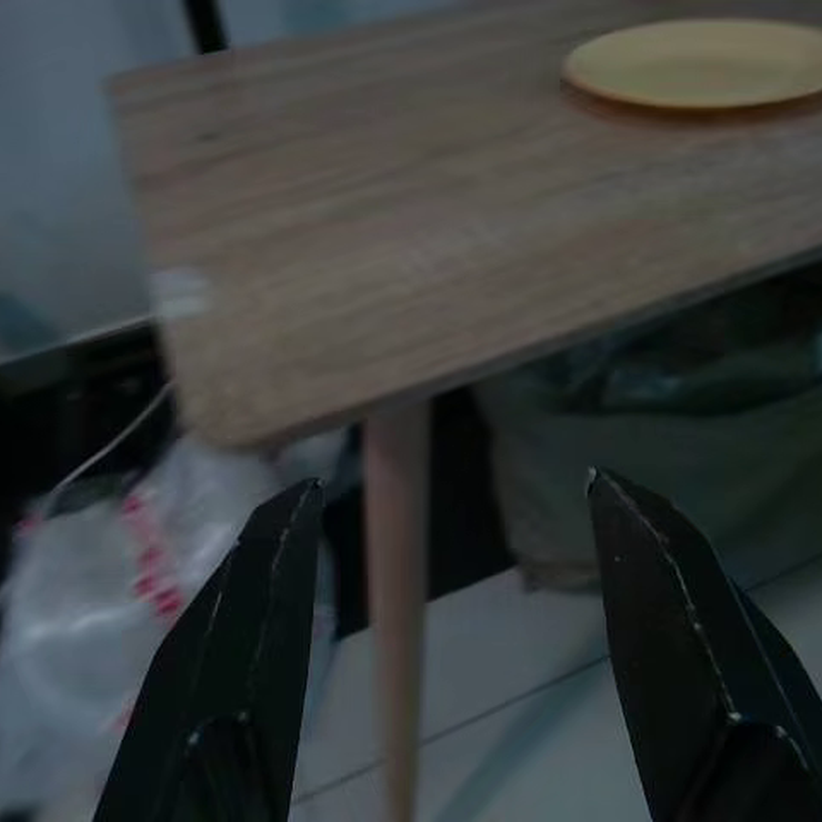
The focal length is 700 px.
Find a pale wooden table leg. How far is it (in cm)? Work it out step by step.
Location: (399, 584)
Edges: (369, 610), (425, 610)
Size in the image = 425 - 369 = 56 px
Real size ~ 3.8 cm
Distance from the camera = focal length * real size / size in the image = 700 * 3.8 / 56 = 47.5 cm
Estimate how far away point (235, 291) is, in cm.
37.2
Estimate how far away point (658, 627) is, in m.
0.082
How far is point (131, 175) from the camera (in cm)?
52.2
